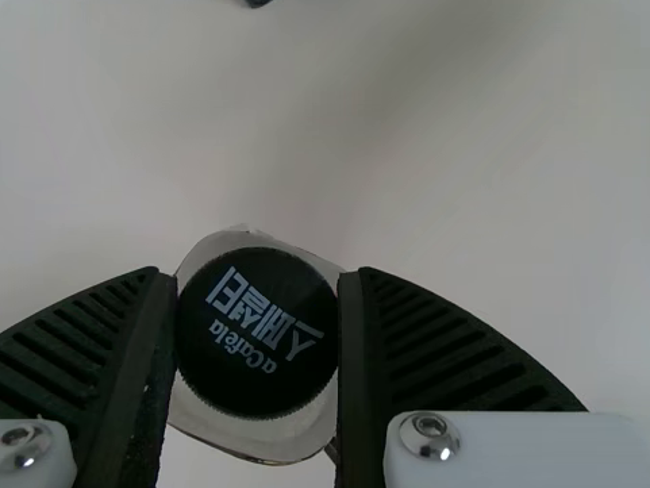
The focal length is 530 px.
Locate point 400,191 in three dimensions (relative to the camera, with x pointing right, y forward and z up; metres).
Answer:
(0.051, 0.362, 0.036)

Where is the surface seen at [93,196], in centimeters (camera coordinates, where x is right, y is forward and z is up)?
(-15.8, 35.1, 3.2)

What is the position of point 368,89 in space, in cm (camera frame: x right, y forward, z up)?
(3.1, 38.4, 11.2)

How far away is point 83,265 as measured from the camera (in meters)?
0.337

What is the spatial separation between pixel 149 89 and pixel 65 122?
64mm

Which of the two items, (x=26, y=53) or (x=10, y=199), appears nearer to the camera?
(x=10, y=199)

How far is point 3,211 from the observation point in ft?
1.131

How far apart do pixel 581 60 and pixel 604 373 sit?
0.227m

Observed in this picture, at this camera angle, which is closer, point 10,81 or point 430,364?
point 430,364

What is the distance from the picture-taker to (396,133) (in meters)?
0.374

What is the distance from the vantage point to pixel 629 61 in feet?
1.310

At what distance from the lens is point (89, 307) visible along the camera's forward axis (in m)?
0.104

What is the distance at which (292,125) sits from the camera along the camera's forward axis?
37.3 cm

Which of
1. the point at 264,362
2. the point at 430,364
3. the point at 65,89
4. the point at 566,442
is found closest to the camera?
the point at 566,442

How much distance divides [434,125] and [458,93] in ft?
0.106

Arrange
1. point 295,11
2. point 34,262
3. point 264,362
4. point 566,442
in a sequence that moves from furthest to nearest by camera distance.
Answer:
1. point 295,11
2. point 34,262
3. point 264,362
4. point 566,442

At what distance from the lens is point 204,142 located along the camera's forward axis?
36.6cm

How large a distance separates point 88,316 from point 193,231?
0.821 ft

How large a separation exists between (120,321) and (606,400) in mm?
319

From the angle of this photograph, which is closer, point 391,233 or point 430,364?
point 430,364

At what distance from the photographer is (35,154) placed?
358 millimetres

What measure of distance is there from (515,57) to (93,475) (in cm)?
40.8

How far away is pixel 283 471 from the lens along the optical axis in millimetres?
307
